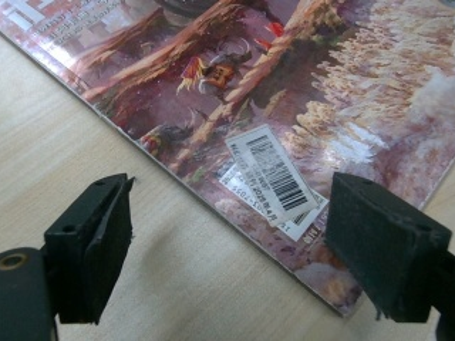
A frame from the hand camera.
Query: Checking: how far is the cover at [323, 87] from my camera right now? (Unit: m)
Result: The cover at [323, 87] sits about 0.135 m away.
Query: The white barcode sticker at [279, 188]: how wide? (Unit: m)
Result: The white barcode sticker at [279, 188]: about 0.019 m.
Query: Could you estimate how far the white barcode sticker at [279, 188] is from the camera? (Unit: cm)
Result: It's 11.8 cm away.
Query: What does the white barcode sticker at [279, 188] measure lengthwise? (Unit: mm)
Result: 39 mm.
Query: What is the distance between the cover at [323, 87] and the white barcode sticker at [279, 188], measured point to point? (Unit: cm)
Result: Best guess: 5.2 cm.
